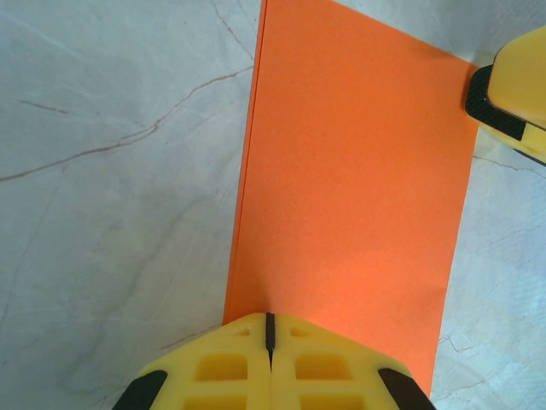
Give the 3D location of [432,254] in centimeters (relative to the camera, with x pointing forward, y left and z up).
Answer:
(12.9, -6.4, -1.9)

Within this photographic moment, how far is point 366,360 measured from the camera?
64 millimetres

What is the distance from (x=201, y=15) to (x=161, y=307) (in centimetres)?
6.3

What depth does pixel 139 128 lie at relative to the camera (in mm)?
66

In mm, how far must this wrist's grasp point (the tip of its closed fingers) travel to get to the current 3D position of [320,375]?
24

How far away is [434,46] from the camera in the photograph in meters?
0.10

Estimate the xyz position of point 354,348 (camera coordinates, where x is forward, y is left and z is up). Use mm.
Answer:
(69, -18, -29)

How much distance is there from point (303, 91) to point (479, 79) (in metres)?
0.07

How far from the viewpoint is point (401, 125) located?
10.3 centimetres

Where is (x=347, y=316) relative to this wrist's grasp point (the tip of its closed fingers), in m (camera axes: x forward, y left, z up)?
(0.019, -0.026, -0.002)

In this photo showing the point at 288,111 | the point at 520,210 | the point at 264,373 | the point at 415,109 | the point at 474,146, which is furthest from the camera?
the point at 520,210

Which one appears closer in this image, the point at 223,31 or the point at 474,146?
the point at 223,31

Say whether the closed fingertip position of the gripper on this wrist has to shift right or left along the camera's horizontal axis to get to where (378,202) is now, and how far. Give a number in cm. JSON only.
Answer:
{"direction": "right", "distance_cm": 3.4}

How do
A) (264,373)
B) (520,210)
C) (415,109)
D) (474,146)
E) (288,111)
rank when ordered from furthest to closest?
(520,210) > (474,146) > (415,109) > (288,111) > (264,373)

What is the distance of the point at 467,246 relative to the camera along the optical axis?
14.2 cm

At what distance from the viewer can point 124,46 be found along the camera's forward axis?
0.200ft

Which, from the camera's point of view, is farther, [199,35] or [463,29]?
[463,29]

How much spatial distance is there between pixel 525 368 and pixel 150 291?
0.26 metres

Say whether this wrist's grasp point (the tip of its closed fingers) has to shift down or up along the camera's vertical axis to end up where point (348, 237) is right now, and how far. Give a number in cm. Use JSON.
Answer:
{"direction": "up", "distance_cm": 2.6}

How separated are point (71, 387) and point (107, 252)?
3.1 centimetres

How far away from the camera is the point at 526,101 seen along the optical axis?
0.265 ft

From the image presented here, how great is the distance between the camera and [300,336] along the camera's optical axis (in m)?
0.08

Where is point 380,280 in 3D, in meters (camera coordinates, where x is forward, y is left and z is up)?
(0.116, -0.039, -0.026)

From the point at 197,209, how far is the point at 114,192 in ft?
0.06

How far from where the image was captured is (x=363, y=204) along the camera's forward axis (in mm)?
103

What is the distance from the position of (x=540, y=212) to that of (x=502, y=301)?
0.05 metres

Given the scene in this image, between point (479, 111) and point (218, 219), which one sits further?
point (479, 111)
